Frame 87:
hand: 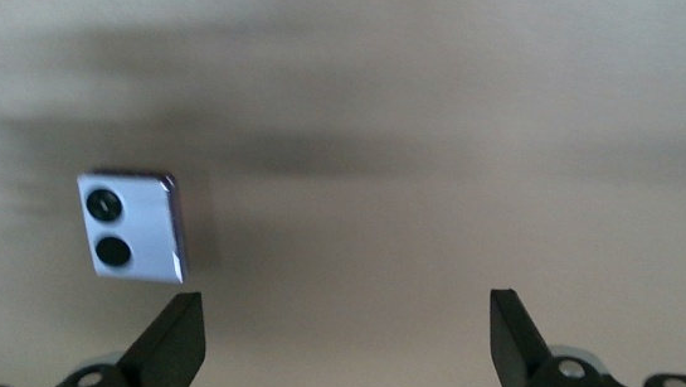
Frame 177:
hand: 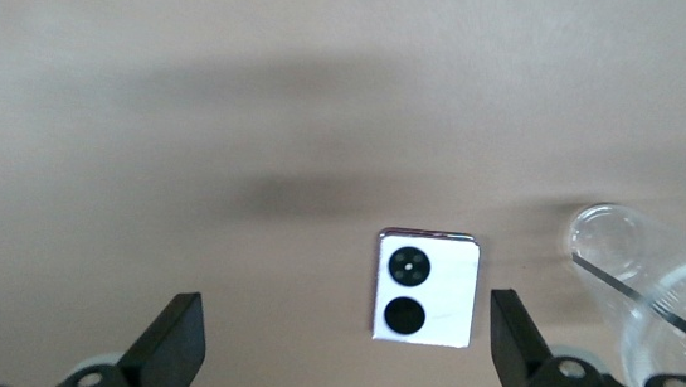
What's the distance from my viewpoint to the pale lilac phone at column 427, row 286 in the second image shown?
36.9 cm
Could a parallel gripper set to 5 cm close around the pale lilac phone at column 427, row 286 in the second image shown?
No
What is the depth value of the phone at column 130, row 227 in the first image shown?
37.0 cm
